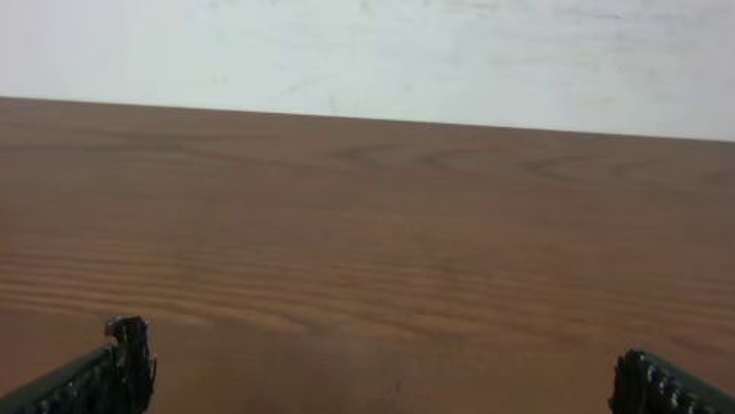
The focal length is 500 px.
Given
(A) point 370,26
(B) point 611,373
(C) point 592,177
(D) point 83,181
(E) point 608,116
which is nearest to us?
(B) point 611,373

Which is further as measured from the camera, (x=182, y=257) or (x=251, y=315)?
(x=182, y=257)

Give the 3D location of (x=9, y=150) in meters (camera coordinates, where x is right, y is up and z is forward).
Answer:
(-0.358, 0.057, 0.502)

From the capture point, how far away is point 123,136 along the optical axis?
0.539 metres

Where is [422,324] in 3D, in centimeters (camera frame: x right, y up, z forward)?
(3.7, -7.8, 32.9)

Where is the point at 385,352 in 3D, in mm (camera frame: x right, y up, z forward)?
(12, -90, 309)

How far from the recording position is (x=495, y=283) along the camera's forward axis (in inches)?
14.39

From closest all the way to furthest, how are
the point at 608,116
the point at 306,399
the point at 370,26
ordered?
the point at 306,399 → the point at 370,26 → the point at 608,116

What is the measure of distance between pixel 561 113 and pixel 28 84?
2.118 ft

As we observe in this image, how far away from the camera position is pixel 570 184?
49.4 cm

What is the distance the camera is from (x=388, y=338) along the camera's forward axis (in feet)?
1.044

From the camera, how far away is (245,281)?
0.357 meters

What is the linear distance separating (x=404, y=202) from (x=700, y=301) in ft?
0.801

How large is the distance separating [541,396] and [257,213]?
264 mm

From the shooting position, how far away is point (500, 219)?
436 mm

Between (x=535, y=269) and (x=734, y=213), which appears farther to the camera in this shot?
(x=734, y=213)

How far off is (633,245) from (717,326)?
9.2 centimetres

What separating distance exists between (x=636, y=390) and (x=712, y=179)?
21.30 inches

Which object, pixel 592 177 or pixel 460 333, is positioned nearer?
pixel 460 333

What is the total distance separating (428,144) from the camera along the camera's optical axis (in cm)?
55.4

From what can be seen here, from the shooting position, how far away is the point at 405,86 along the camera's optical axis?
1.911 feet

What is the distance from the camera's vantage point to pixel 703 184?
0.507 metres

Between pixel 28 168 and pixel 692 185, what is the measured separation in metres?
0.660
